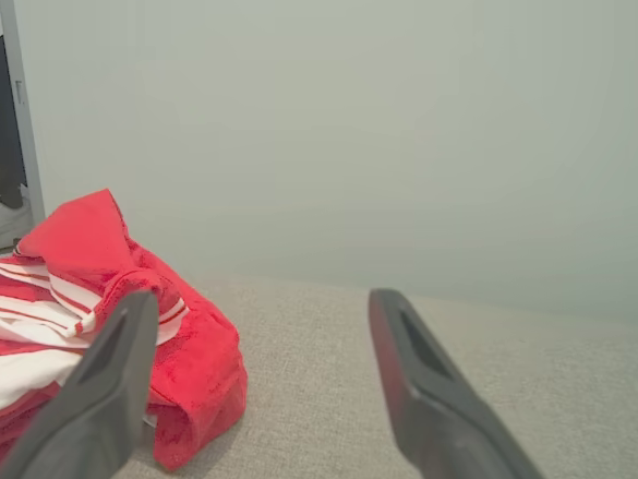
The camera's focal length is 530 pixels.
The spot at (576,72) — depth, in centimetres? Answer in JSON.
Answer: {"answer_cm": 66.5}
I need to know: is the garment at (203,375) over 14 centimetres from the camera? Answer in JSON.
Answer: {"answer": true}
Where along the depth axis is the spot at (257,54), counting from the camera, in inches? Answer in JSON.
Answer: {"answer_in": 28.2}
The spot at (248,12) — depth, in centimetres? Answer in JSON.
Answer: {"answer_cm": 70.1}
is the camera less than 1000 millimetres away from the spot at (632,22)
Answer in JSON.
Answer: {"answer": true}
